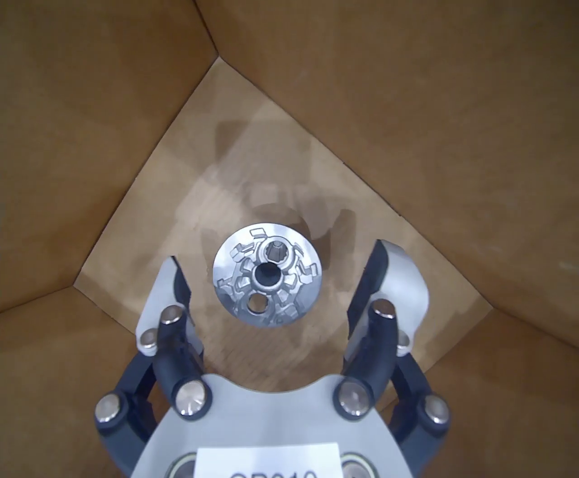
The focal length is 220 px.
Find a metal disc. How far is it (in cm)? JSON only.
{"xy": [268, 280], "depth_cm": 12.0}
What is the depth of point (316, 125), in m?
0.140
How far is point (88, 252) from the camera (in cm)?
17.4
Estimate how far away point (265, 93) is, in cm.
15.4
